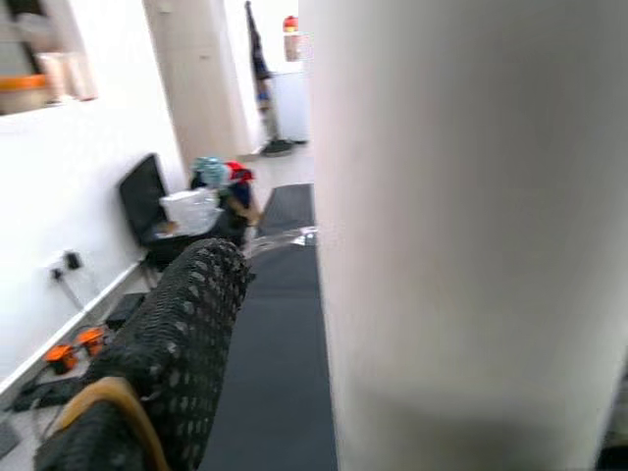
Pixel (238, 288): more than 4 cm from the lens or not?
yes
Quick one: depth of pixel (88, 433) (centimetres)?
6.3
For this image, determine the depth of pixel (212, 269). Measure in centimetres.
8.4
What's the depth of pixel (519, 75) in this frame (centimetres)?
6.2
distance pixel (212, 269) and pixel (374, 89)
Measure in centimetres.
4.8
Please report the distance between the lens and pixel (137, 317). Measure in centimetres.
7.3
Estimate how far pixel (238, 288) lies from pixel (461, 34) in the physical scene. Measure in centimetres.
7.0
